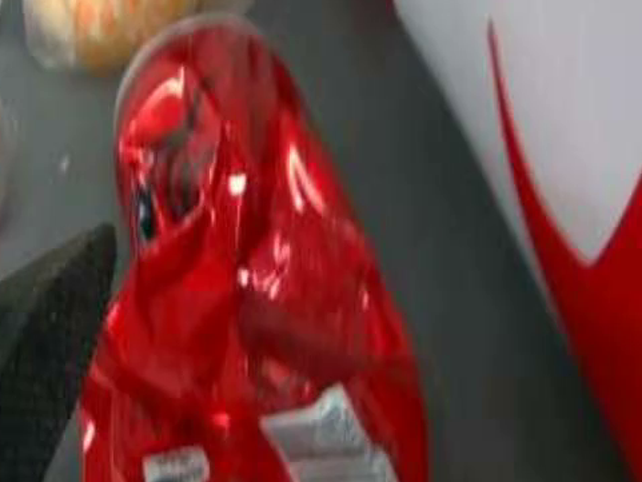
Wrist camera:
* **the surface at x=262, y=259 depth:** 6 inches
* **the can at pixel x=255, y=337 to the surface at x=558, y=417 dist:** 3 inches
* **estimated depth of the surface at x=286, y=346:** 5 inches
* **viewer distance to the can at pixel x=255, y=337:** 5 inches
